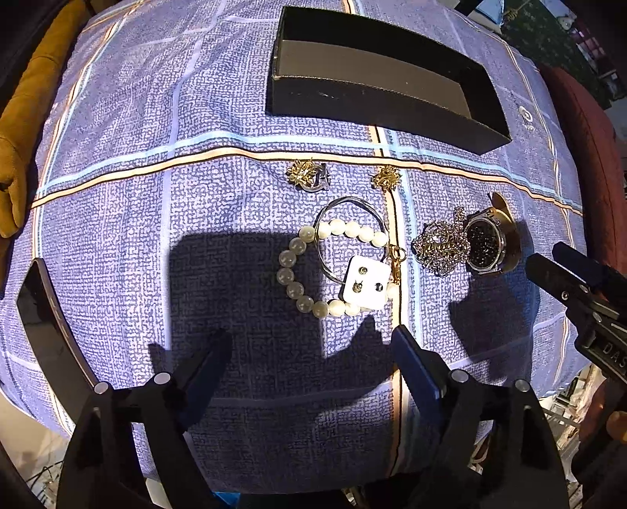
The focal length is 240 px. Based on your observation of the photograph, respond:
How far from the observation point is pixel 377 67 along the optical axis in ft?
0.514

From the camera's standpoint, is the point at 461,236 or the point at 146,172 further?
the point at 461,236

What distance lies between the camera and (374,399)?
142 mm

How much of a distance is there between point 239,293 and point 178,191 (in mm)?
76

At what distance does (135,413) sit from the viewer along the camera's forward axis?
0.054m

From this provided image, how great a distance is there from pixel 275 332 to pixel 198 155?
0.402ft

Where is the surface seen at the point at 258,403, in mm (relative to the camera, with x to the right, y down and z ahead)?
(-34, 88, 131)

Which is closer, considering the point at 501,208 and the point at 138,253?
the point at 138,253

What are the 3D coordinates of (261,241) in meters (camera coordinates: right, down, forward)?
(-0.030, -0.013, 0.139)

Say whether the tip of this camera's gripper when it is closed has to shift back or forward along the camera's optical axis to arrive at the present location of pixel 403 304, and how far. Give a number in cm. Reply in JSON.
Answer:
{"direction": "forward", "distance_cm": 2.2}

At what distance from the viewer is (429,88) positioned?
166 millimetres

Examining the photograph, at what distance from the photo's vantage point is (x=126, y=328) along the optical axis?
119 mm

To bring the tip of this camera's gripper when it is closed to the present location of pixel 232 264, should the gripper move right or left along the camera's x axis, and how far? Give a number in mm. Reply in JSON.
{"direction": "left", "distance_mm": 46}

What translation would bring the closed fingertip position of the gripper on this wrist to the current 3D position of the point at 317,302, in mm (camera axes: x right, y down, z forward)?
(3, -12, 11)

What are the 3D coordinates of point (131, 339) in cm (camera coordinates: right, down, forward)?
(-11.9, 5.0, 11.9)

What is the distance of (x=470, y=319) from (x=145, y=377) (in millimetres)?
243

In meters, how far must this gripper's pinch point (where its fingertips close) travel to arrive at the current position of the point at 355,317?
0.031

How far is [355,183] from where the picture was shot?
15.4 cm

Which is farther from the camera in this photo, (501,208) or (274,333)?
(501,208)

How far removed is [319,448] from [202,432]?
0.083 meters

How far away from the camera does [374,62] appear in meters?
0.156

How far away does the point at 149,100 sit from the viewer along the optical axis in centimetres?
12.2

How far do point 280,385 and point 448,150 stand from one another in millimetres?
223

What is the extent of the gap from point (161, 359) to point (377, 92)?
0.216 metres

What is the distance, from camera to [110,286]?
4.64 inches
